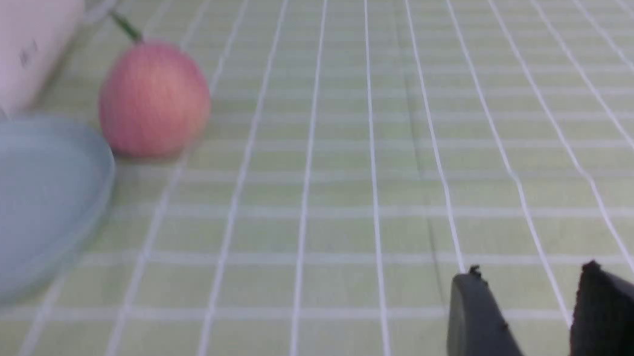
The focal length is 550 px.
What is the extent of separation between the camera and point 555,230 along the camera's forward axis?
0.337m

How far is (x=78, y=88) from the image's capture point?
530mm

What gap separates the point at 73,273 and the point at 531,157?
1.048 ft

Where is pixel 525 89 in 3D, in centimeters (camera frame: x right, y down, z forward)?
(18.0, -7.6, 47.5)

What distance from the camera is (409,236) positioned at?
341 mm

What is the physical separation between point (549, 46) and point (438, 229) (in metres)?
0.292

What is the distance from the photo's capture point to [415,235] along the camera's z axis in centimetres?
34.2

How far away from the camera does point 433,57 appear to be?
1.757 feet

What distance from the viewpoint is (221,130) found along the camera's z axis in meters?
0.457

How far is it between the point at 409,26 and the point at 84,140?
0.355m

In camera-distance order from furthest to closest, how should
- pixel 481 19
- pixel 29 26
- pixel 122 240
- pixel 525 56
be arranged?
pixel 481 19, pixel 525 56, pixel 29 26, pixel 122 240

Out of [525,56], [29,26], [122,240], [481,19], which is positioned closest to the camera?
[122,240]

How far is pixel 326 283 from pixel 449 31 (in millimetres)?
367

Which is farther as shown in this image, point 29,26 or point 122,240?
point 29,26

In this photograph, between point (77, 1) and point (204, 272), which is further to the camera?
point (77, 1)

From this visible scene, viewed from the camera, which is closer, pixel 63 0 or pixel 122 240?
pixel 122 240

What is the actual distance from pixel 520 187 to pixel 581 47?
0.237 m

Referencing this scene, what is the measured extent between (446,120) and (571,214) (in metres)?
0.132

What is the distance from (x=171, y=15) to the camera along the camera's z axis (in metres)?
0.662

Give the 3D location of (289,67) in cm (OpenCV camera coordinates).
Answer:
(-2.7, -10.9, 53.9)

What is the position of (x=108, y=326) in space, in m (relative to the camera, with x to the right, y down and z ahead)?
(-0.116, 0.082, 0.305)

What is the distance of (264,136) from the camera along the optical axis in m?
0.444

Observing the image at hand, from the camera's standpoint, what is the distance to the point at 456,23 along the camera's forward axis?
597 mm
